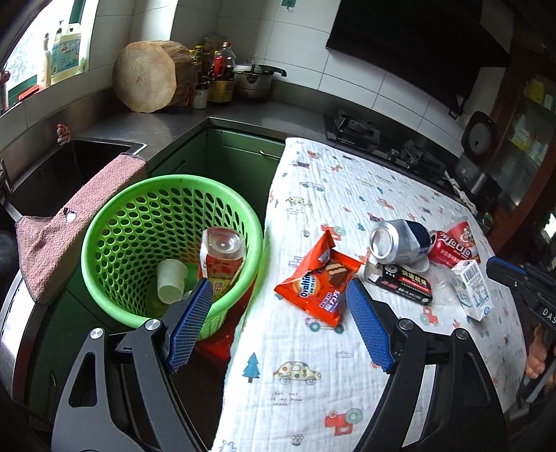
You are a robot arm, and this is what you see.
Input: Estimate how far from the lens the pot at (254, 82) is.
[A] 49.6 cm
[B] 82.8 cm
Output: B
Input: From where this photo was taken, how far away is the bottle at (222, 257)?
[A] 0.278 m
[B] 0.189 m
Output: A
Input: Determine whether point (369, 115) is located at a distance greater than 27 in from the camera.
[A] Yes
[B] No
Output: A
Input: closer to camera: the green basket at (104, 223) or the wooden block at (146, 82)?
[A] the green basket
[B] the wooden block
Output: A
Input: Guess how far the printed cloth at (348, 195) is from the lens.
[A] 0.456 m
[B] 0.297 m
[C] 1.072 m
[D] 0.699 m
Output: A
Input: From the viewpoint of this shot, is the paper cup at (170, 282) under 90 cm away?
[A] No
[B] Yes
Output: B
